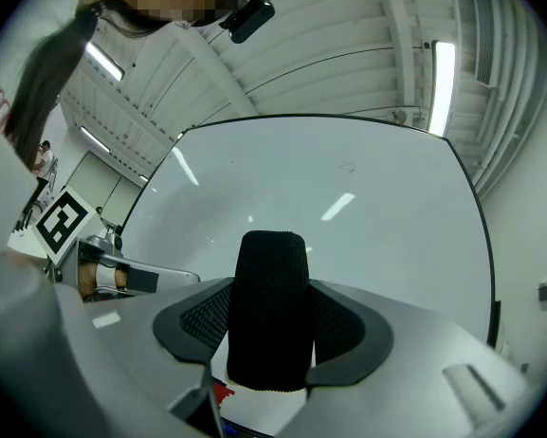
Given 0.2 m, is the eraser near column 270, row 307 nearer the camera than that?
Yep
How much extra distance from the camera does the spot at column 335, row 260 have compared with the spot at column 259, row 278?
0.132 m
Measure the straight-line distance from the spot at column 250, row 227 to the eraser near column 270, row 307.
0.209 m
Tell me how far into the scene the spot at column 171, row 150 sits, measured from the camera.
0.534 m
Who is nearer to the camera, the spot at column 250, row 227 or the spot at column 271, row 253?
The spot at column 271, row 253
